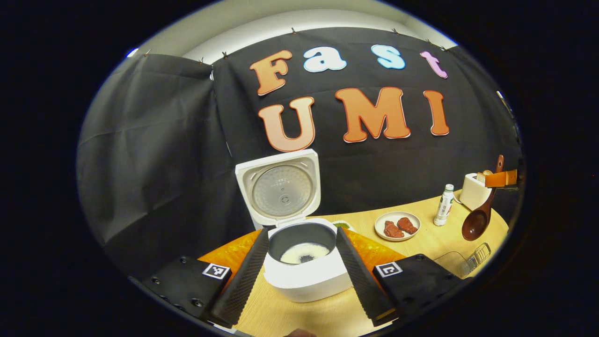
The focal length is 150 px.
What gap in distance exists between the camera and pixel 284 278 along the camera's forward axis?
241mm

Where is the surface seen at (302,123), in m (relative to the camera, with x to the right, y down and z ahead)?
(0.016, -0.279, 0.739)

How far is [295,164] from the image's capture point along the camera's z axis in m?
0.422

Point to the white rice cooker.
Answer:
[304,280]

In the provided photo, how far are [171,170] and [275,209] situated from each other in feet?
1.731

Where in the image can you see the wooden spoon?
(476, 224)

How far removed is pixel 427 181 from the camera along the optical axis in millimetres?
591

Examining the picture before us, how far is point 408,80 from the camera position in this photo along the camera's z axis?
46.1 centimetres

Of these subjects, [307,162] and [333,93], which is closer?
[307,162]

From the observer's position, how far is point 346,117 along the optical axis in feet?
2.128

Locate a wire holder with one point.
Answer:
(477, 255)

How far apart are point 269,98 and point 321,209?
78.6 cm

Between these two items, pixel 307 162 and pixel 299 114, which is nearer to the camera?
pixel 307 162

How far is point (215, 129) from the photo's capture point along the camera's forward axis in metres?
0.819

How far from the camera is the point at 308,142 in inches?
29.74

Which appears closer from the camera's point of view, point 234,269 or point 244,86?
point 234,269

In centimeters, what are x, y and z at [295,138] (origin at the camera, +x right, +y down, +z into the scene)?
(-2.4, -19.4, 78.0)

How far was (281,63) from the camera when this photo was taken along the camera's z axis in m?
0.675

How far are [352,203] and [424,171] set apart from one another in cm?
45.0

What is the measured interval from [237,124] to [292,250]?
870 millimetres
